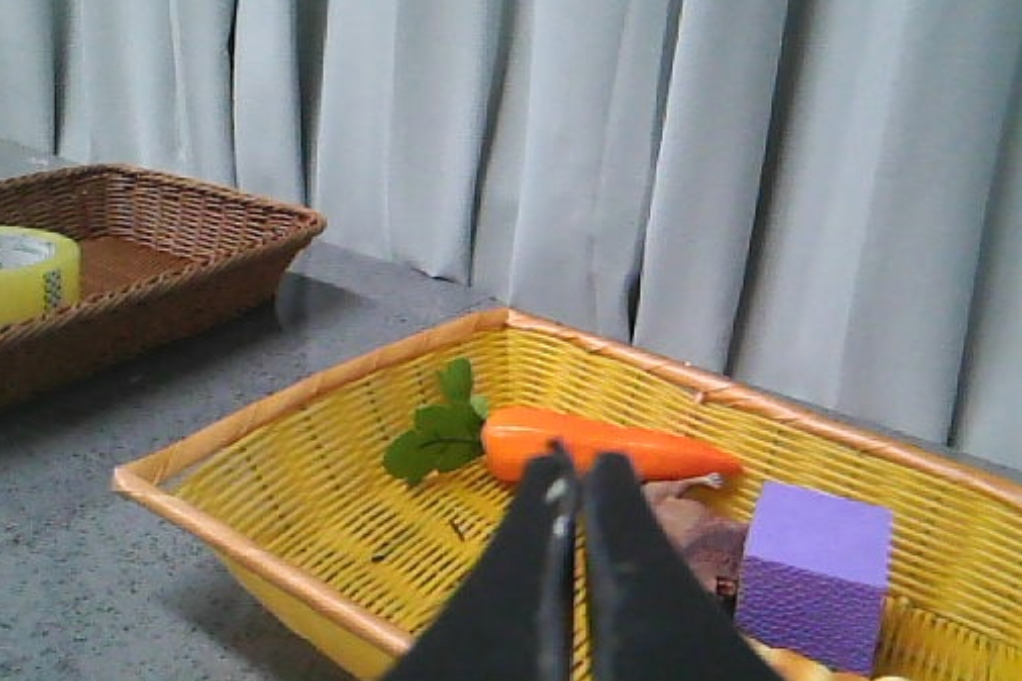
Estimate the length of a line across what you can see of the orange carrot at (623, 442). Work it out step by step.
Actual span ≈ 11.9 cm
Edge pixels: (483, 444), (701, 442)
Apparent span = √((701 − 483)² + (444 − 442)²) = 218 px
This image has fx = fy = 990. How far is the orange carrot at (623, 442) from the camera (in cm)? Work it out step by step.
Distance from the camera = focal length × actual span / apparent span = 990 × 11.9 / 218 = 54.0 cm
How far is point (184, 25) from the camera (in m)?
0.91
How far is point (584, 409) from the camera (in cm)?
59.3
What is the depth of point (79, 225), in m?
0.80
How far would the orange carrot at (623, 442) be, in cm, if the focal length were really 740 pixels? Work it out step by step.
Distance from the camera = focal length × actual span / apparent span = 740 × 11.9 / 218 = 40.4 cm
